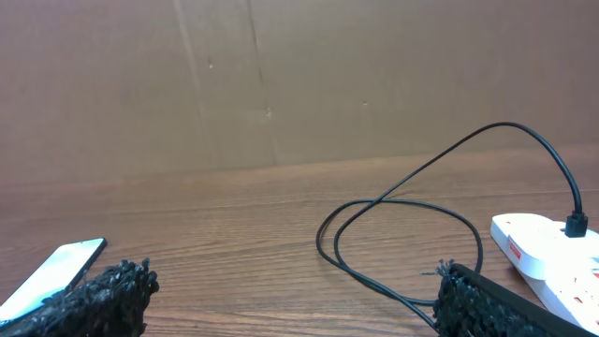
Taking the gripper as zero, is the connector's sideways error toward the camera's left or right?
Answer:
Right
Which edge of the image, right or left, is the power strip closer to than the gripper is?
Answer:
Right
